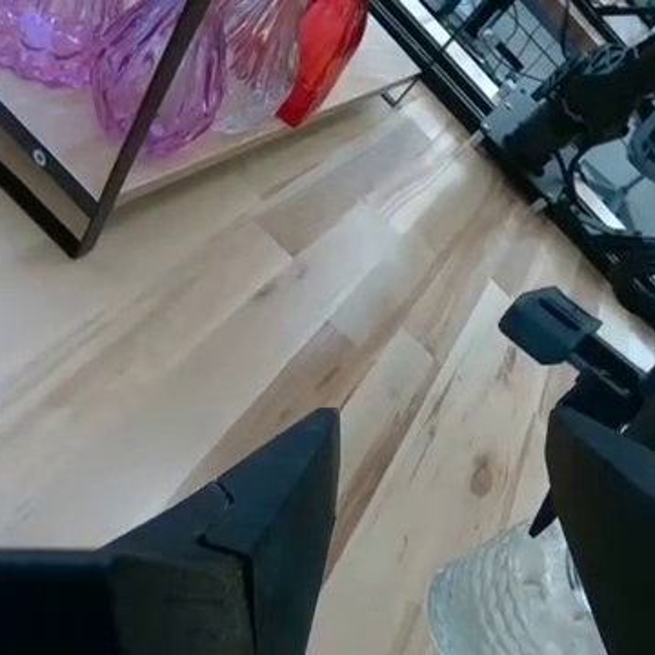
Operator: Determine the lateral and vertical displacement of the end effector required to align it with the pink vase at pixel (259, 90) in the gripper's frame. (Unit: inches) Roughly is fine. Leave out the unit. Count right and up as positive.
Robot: -3, 3
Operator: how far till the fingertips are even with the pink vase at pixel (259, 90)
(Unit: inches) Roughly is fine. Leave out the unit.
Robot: 10
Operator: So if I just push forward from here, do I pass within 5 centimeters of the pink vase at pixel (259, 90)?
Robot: No
